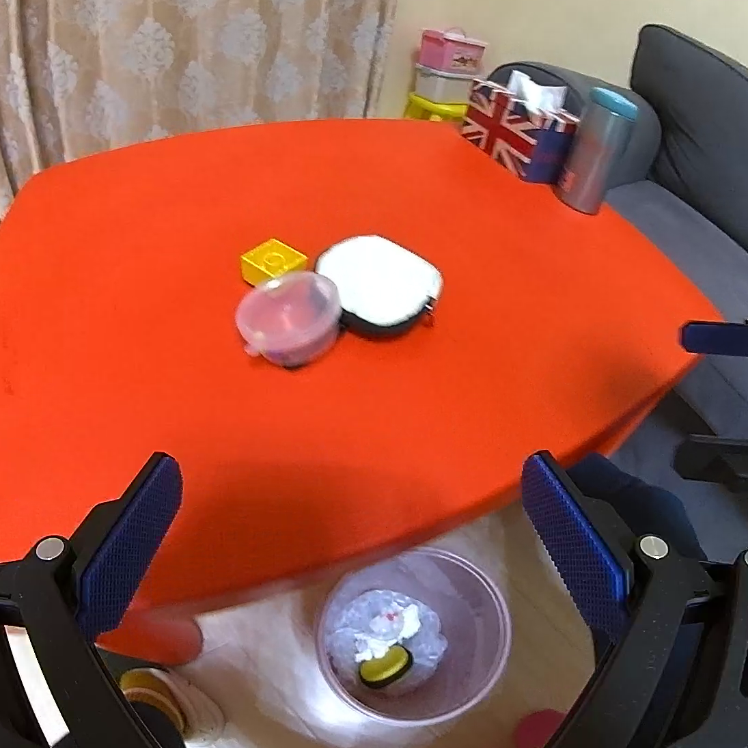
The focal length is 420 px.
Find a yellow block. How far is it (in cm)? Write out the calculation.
Location: (272, 259)
Opposite edges: (240, 269), (297, 250)
Size in the image = √((297 − 240)² + (269 − 250)²) = 60 px
Actual size ≈ 4.1 cm
Depth = focal length × actual size ÷ size in the image = 420 × 4.1 ÷ 60 = 28.7 cm
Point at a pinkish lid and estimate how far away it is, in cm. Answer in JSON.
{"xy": [286, 317], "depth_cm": 23.3}
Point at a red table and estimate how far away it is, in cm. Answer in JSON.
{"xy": [416, 400], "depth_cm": 23.7}
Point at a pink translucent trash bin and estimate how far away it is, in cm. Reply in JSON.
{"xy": [490, 626], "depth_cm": 38.8}
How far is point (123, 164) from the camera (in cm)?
41.1
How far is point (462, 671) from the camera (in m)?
0.394
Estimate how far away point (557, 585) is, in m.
0.591
